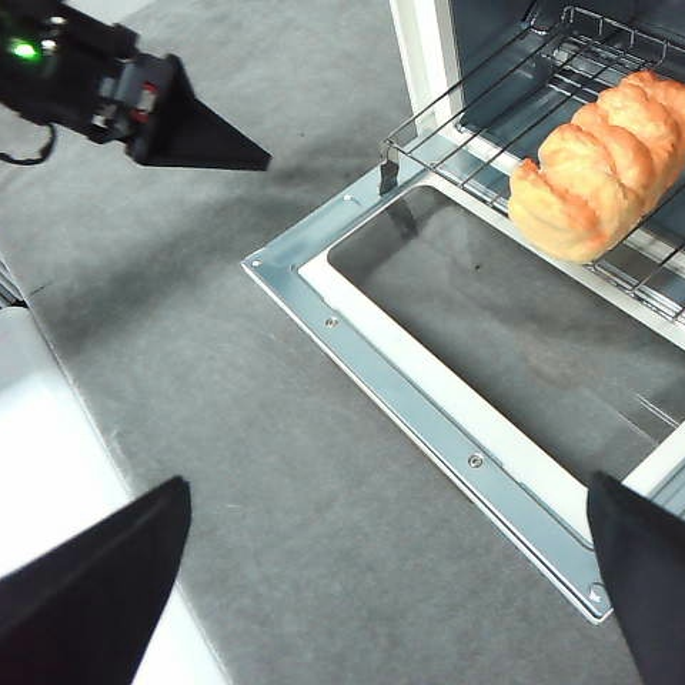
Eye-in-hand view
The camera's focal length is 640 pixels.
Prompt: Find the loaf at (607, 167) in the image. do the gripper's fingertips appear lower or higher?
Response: lower

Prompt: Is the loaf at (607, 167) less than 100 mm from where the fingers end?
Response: no

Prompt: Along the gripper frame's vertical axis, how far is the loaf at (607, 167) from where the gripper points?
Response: 40 mm up

